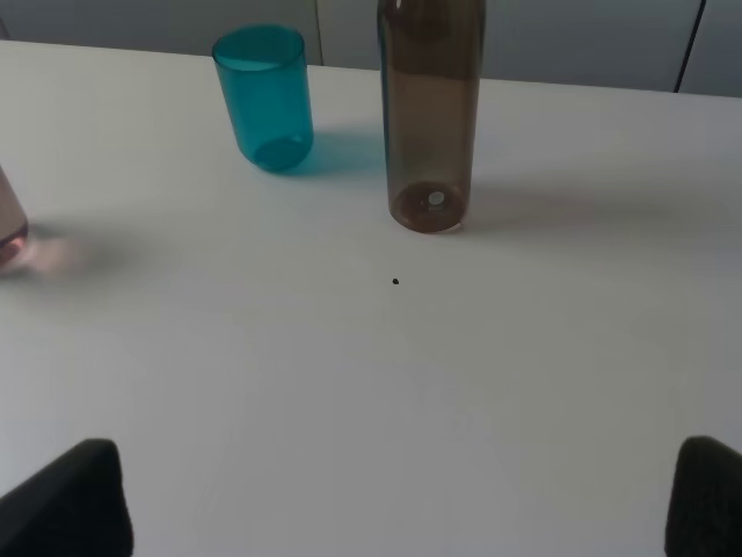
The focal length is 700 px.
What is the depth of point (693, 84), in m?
0.768
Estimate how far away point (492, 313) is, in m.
0.481
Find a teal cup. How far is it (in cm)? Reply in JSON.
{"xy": [266, 96], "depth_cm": 53.7}
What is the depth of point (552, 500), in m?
0.392
